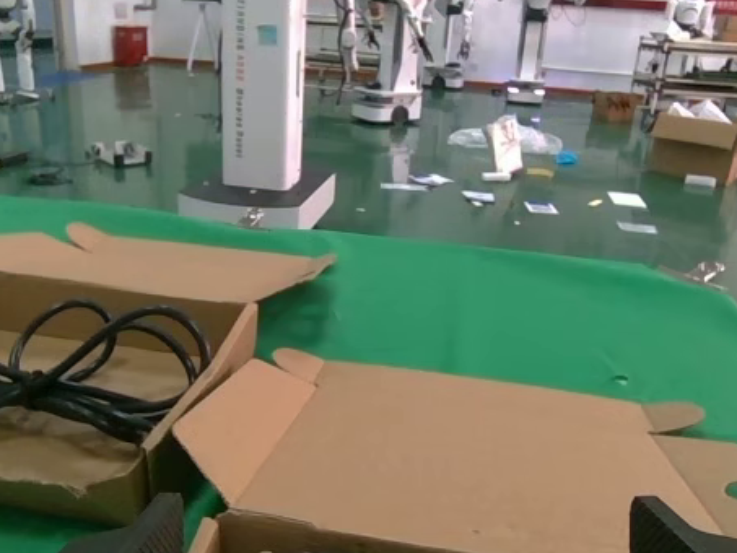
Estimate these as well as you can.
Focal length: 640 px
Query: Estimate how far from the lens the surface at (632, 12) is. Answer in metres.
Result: 6.2 meters.
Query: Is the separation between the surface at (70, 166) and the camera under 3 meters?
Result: No.
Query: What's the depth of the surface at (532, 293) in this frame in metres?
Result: 0.7 meters.
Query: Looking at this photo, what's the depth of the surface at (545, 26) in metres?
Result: 6.4 meters.
